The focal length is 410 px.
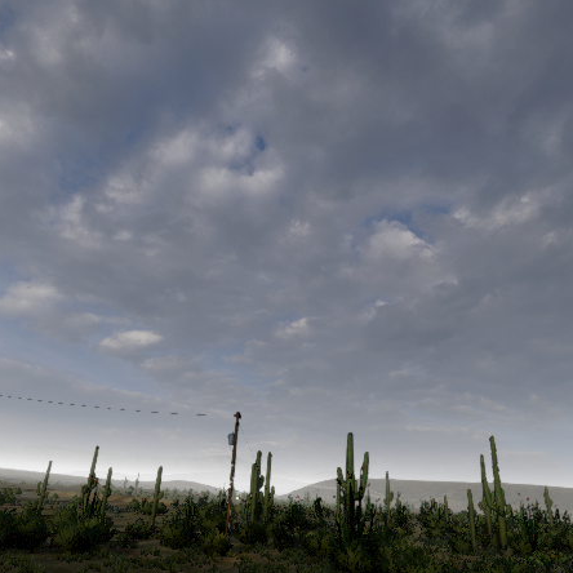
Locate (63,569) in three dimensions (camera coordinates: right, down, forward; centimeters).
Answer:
(-921, 1193, 1579)

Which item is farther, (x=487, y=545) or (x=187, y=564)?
(x=487, y=545)

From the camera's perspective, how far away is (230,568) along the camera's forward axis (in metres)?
18.9

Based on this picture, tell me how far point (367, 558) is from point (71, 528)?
14.3 m

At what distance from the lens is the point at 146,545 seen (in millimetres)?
23075

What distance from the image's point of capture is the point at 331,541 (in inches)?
915

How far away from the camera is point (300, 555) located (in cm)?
2261

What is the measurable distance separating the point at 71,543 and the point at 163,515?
166 feet

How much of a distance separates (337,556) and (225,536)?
6698 mm

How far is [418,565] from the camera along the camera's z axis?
13.9 meters

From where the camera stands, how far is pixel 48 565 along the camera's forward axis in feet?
52.8

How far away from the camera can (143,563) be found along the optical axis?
57.9ft

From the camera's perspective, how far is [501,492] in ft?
114

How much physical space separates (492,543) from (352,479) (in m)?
20.5

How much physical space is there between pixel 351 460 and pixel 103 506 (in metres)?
29.1

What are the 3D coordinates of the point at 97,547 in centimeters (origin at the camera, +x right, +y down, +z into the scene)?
(-980, 1381, 1991)

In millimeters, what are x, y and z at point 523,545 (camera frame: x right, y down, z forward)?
(19678, 21928, 32049)

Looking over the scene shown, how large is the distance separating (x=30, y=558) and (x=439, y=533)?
131 ft

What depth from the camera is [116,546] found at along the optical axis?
73.4ft
